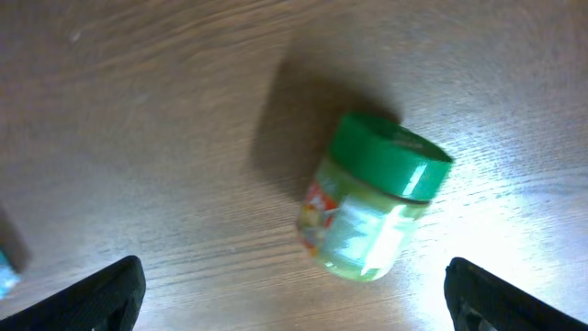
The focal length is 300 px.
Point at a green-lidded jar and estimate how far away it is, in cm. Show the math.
Location: (382, 171)
Edges: (316, 174), (416, 224)
Apparent size = sqrt((416 - 316)**2 + (224 - 174)**2) = 112 px
Actual size ~ 5.9 cm
Depth = focal length * actual size / apparent size = 300 * 5.9 / 112 = 15.8 cm
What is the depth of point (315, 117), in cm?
19.8
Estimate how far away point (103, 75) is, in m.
0.185
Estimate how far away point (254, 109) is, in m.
0.195
